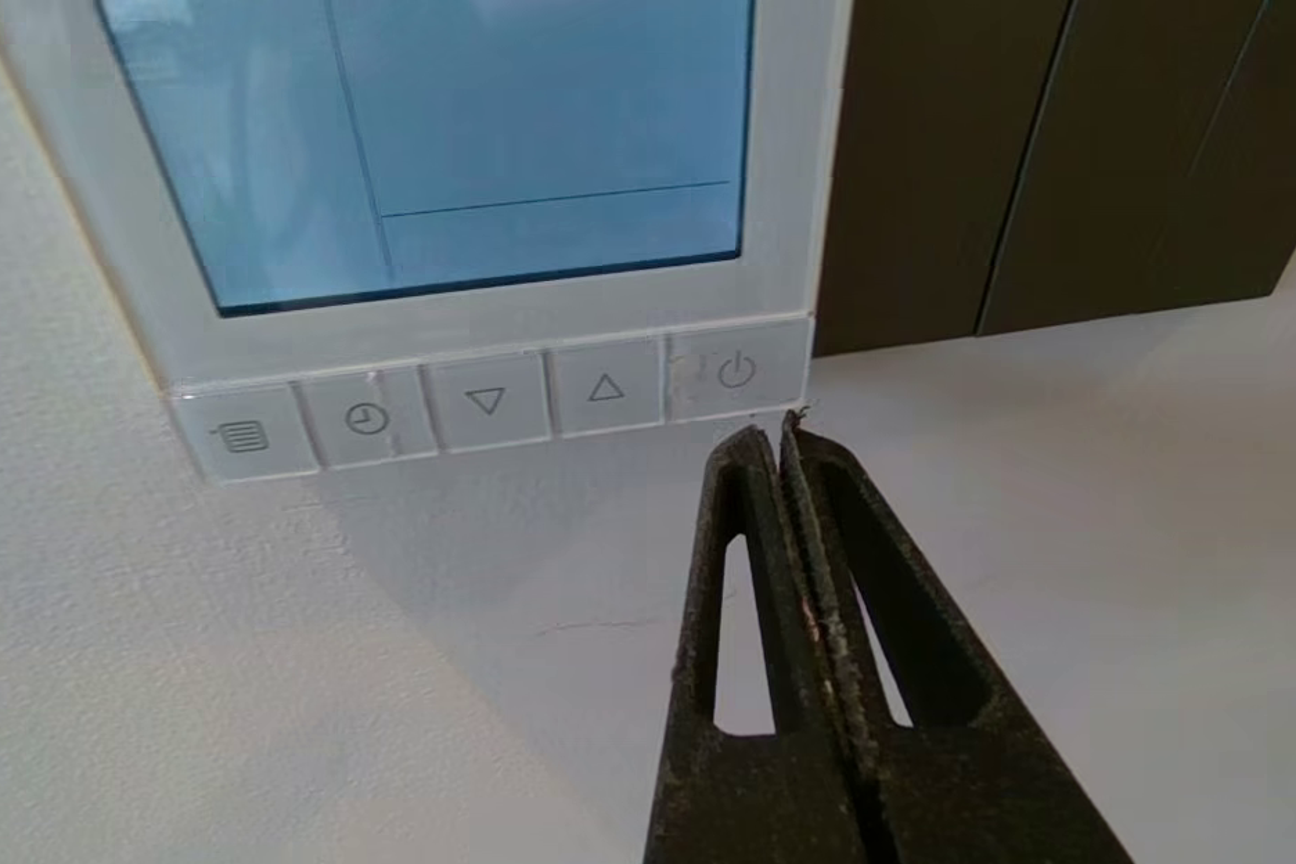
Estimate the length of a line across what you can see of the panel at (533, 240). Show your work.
Real size ≈ 8.5 cm
Edge pixels: (90, 240), (823, 240)
Apparent size = 823 - 90 = 733 px
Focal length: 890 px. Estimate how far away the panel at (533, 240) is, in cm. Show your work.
Distance = focal length · real size / apparent size = 890 · 8.5 / 733 = 10.3 cm
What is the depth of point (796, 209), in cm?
11.0
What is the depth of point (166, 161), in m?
0.093
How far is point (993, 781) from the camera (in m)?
0.076
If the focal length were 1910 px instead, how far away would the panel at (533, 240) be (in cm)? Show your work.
Distance = focal length · real size / apparent size = 1910 · 8.5 / 733 = 22.1 cm
